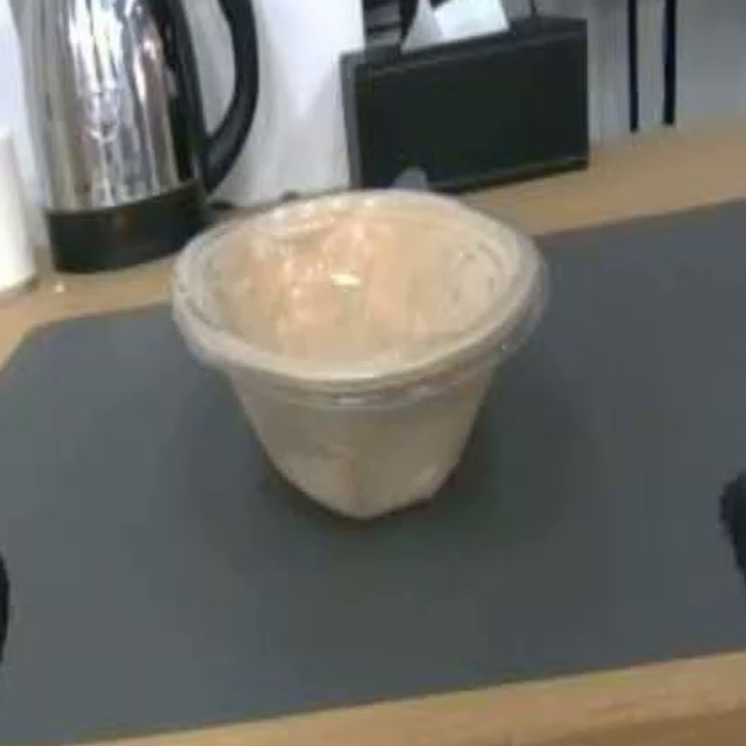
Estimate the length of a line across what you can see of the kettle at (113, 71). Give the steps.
Physical size ~ 19.8 cm
Edges: (26, 82), (256, 55)
Apparent size = sqrt((256 - 26)**2 + (82 - 55)**2) = 232 px
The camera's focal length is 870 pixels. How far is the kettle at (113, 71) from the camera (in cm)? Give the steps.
Depth = focal length * physical size / apparent size = 870 * 19.8 / 232 = 74.2 cm
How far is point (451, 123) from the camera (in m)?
0.733
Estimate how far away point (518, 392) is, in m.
0.408
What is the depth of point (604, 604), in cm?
27.0
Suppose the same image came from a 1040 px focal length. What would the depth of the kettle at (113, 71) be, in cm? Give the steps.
Depth = focal length * physical size / apparent size = 1040 * 19.8 / 232 = 88.8 cm
